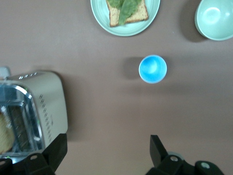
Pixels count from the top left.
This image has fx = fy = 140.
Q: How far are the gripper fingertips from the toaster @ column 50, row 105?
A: 30.1 cm
